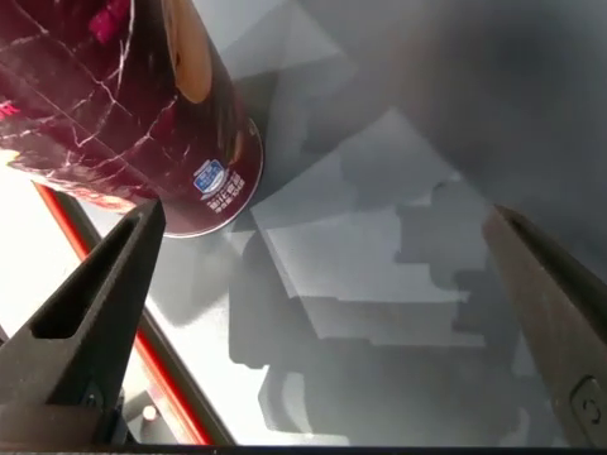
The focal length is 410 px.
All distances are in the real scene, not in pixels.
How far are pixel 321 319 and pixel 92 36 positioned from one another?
13.2 cm

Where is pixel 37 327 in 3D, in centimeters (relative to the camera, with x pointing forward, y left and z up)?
(7.7, 5.1, -1.9)

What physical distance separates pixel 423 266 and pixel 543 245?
0.254 feet

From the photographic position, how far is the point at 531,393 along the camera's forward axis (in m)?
0.16

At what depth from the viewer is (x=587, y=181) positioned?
0.595 ft

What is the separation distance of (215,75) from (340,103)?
0.284 ft

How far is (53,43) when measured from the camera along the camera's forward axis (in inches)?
2.69

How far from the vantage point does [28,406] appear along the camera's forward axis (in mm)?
61

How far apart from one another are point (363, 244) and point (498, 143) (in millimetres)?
78

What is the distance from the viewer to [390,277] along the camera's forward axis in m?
0.18

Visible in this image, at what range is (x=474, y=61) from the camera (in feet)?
0.66

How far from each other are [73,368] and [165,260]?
11.5cm

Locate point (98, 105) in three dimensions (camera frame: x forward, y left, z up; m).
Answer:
(0.084, 0.043, 0.025)

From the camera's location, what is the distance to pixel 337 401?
0.541ft

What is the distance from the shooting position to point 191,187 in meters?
0.14

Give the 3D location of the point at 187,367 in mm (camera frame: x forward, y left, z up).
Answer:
(173, 49, -59)

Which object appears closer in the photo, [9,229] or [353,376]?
[353,376]

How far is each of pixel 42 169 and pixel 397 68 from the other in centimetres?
16.3

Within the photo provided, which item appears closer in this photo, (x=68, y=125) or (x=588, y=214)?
(x=68, y=125)

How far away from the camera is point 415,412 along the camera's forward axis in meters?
0.16

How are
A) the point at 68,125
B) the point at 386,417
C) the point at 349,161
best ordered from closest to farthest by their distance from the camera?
the point at 68,125 → the point at 386,417 → the point at 349,161

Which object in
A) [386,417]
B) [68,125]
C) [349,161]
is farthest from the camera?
[349,161]

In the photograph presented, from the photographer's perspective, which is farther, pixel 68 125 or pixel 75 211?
pixel 75 211
